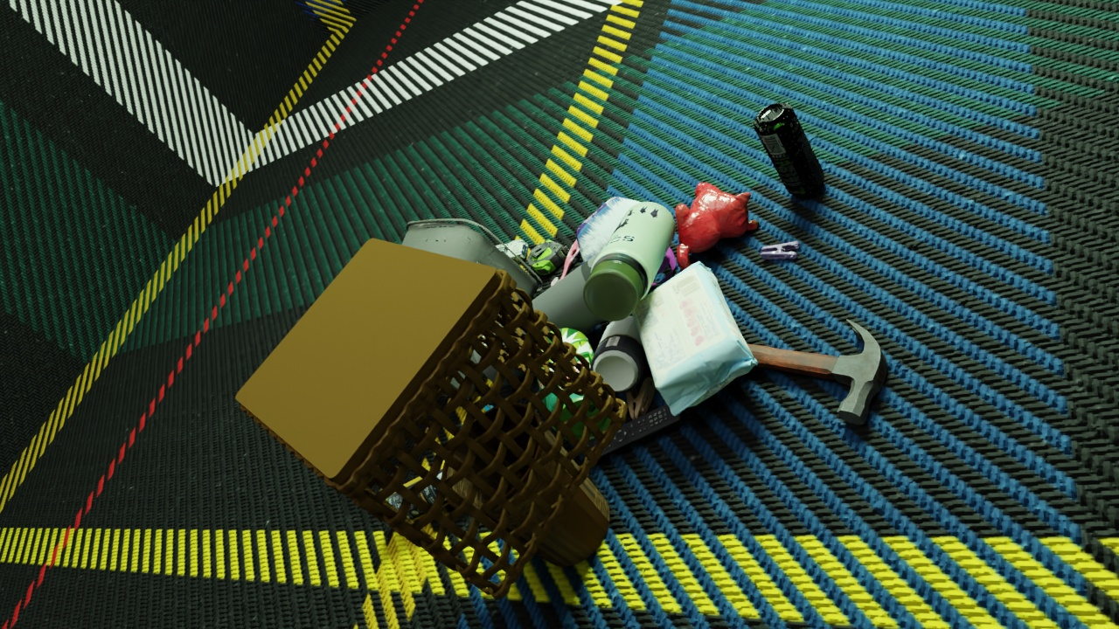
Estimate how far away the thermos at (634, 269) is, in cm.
102.1
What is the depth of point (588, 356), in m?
1.01
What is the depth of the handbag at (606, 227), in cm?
118.7
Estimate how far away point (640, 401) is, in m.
0.99
